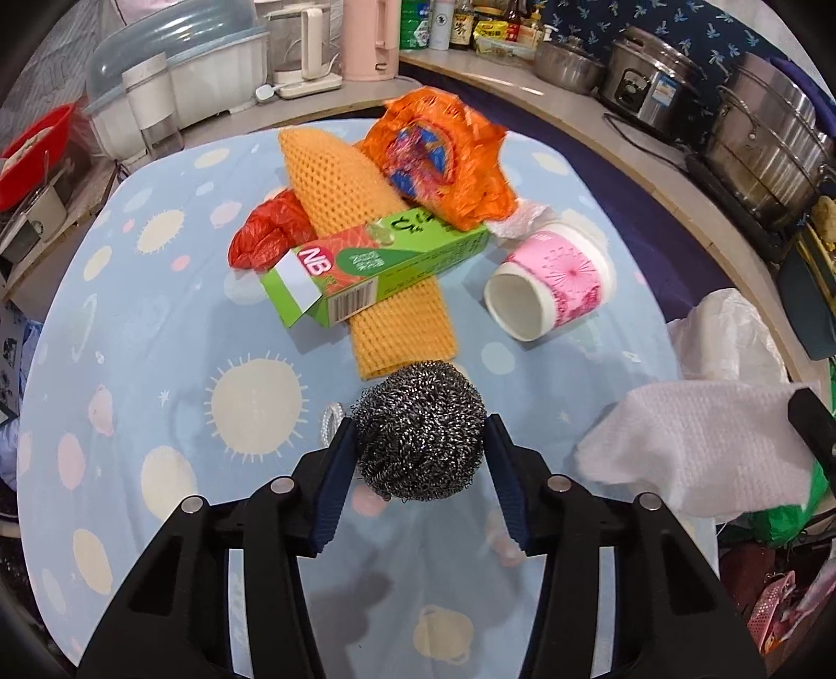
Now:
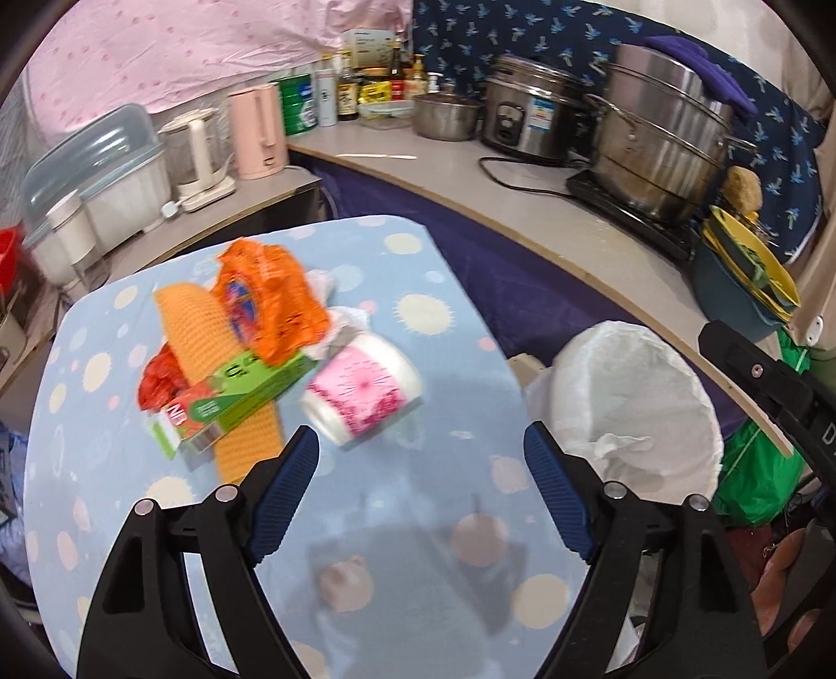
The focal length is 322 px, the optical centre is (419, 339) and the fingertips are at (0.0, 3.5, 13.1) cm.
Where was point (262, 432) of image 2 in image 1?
[423, 309]
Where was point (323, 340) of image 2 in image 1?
[514, 218]
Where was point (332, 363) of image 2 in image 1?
[531, 242]
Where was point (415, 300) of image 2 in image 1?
[574, 216]
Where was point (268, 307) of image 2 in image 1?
[469, 160]
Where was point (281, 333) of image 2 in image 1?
[483, 193]
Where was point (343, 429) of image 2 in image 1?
[554, 315]
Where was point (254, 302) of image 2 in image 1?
[445, 152]
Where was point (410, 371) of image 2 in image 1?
[609, 271]
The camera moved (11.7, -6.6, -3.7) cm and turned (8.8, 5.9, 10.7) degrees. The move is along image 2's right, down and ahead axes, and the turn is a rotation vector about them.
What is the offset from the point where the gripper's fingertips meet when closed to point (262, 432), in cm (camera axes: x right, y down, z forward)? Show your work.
In image 1: (423, 309)
Lens distortion: too large to triangulate
Estimated depth ≈ 24.5 cm
Right of the camera ≈ -13.5 cm
Down from the camera ≈ 8.0 cm
From the fingertips = (right, down, depth) − fingertips = (-13.5, 8.0, 24.5) − (0.0, 3.5, 13.1) = (-13.5, 4.5, 11.4) cm
Is that point where the fingertips would close? no
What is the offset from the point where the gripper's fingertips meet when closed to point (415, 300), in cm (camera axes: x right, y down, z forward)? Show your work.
In image 1: (574, 216)
Lens distortion: too large to triangulate
Estimated depth ≈ 37.4 cm
Right of the camera = (x − centre x) × depth / focal length = (415 − 419) × 37.4 / 322 = -0.5 cm
Down from the camera = (y − centre y) × depth / focal length = (300 − 339) × 37.4 / 322 = -4.5 cm
From the fingertips = (right, down, depth) − fingertips = (-0.5, -4.5, 37.4) − (0.0, 3.5, 13.1) = (-0.5, -8.0, 24.3) cm
Is that point where the fingertips would close? no
